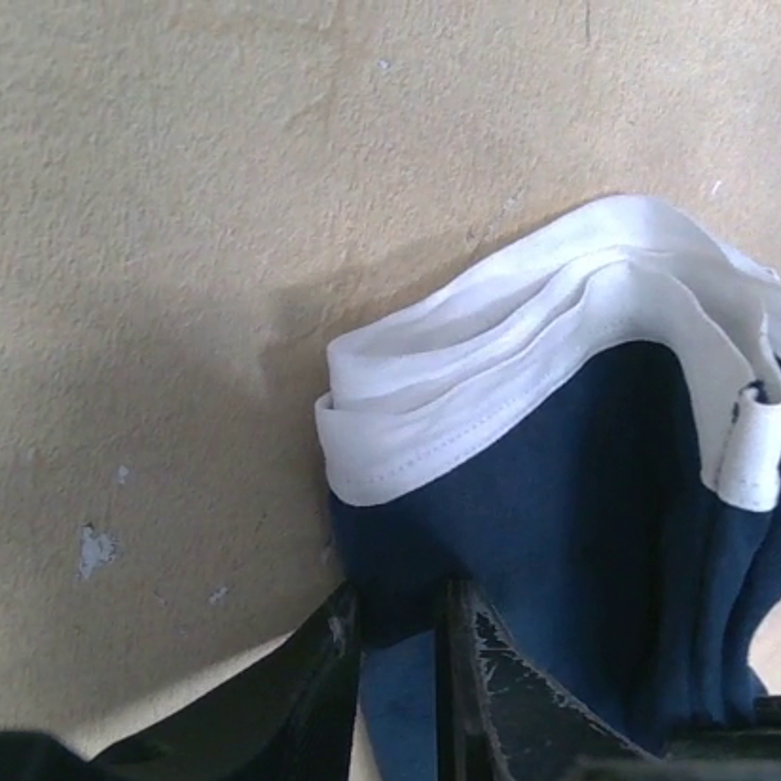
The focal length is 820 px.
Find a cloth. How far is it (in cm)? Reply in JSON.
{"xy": [620, 421], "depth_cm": 16.3}
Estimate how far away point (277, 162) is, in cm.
11.6
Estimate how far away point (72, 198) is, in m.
0.103
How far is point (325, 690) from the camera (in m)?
0.093
